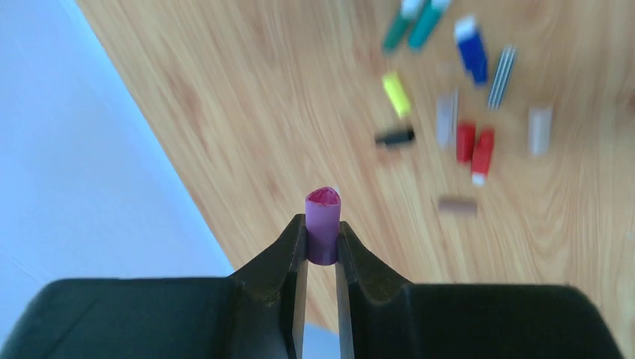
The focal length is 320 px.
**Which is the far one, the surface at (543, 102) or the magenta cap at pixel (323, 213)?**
The surface at (543, 102).

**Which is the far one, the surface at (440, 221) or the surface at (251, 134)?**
The surface at (251, 134).

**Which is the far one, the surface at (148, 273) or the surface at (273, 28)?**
The surface at (148, 273).

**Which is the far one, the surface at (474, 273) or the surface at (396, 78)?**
The surface at (474, 273).

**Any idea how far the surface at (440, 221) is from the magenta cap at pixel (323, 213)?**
20.9 centimetres.

